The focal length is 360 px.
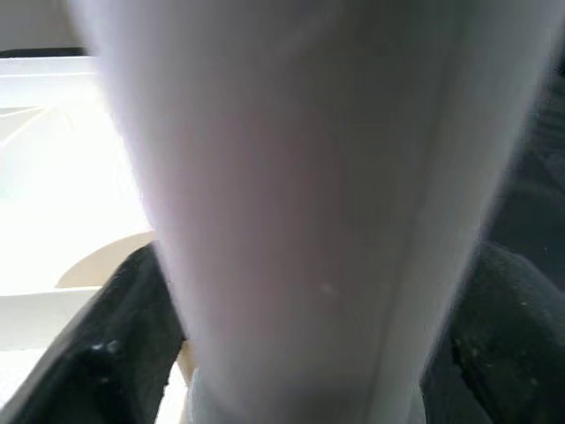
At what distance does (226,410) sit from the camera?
68 mm

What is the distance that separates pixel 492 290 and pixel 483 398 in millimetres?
21

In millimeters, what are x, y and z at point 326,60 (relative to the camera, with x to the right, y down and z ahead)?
(5, -17, 41)

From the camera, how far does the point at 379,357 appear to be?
0.063 meters

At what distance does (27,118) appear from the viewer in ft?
0.898

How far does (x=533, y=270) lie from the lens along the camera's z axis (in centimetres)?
6.6

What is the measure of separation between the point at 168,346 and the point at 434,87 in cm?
6.5

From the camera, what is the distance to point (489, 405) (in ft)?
0.216

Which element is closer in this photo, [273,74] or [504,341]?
[273,74]

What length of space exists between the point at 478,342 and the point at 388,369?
0.019 metres

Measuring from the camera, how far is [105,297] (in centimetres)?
6.4

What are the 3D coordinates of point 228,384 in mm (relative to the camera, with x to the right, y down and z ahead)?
(-10, 33, 66)

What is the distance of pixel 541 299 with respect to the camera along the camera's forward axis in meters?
0.060

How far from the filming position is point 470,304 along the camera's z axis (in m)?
0.070

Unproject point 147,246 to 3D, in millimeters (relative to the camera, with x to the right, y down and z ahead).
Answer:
(-27, 8, 73)

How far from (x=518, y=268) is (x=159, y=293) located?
0.068 meters

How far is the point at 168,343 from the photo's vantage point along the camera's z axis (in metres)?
0.070

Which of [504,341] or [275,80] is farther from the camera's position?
[504,341]

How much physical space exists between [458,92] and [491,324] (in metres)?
0.044
